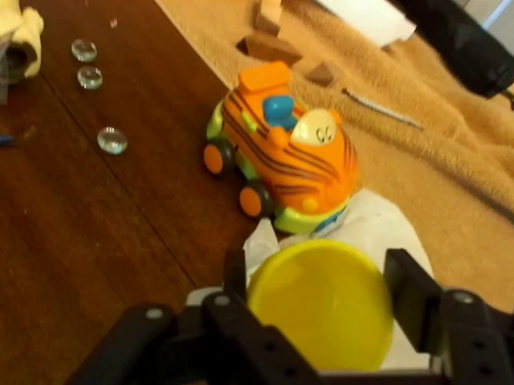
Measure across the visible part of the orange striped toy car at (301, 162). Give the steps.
Actual size ~ 11.6 cm
Opposite edges: (223, 98), (348, 200)
Size in pixels = sqrt((348 - 223)**2 + (200 - 98)**2) = 161 px
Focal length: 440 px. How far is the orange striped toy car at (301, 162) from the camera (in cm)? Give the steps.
Depth = focal length * actual size / size in pixels = 440 * 11.6 / 161 = 31.7 cm
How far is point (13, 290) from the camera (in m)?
0.229
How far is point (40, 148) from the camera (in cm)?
28.9
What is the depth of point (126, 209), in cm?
28.4
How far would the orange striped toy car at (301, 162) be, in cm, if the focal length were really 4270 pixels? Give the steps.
Depth = focal length * actual size / size in pixels = 4270 * 11.6 / 161 = 307.7 cm
